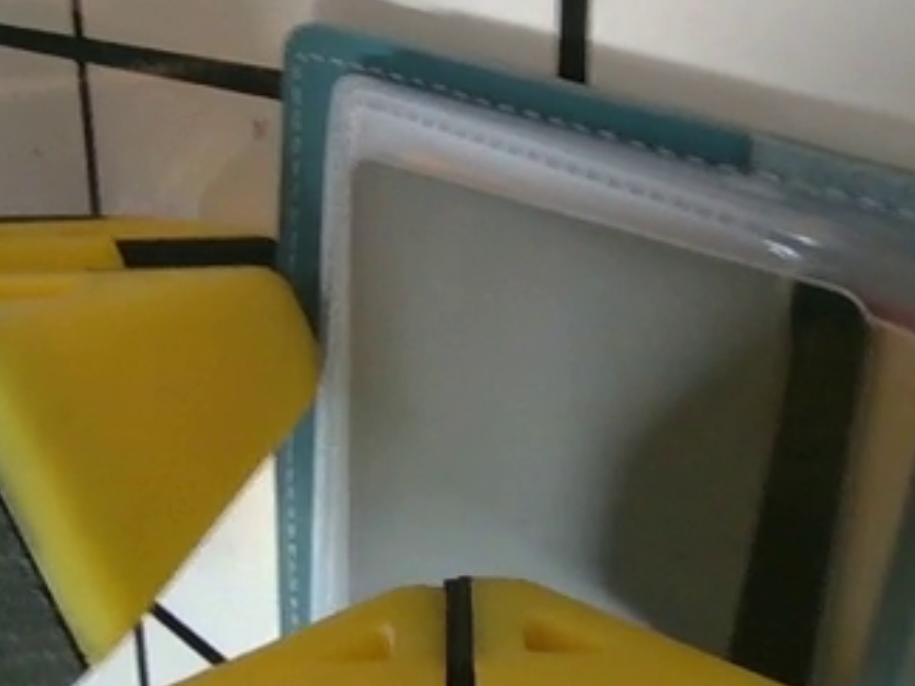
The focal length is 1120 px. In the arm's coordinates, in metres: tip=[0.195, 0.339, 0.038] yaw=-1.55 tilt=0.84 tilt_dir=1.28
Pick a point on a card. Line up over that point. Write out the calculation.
Card: pixel (826, 475)
Where the gripper would land: (629, 547)
Offset right in the image: about 0.018 m
Offset up in the image: about 0.013 m
Image right, in the arm's axes = (cos(yaw), sin(yaw)) = (cos(-1.55), sin(-1.55)) = (0.021, -1.000)
Image up, in the arm's axes = (-sin(yaw), cos(yaw)) = (1.000, 0.021)
Move = offset right * image right + offset up * image up = 0.018 * (0.021, -1.000) + 0.013 * (1.000, 0.021) = (0.013, -0.018) m
New position = tip + move = (0.195, 0.339) + (0.013, -0.018) = (0.208, 0.321) m
Length of the move = sqrt(0.013^2 + (-0.018)^2) = 0.022 m
Already lined up (within 0.02 m)? 0.022 >= 0.02, so no
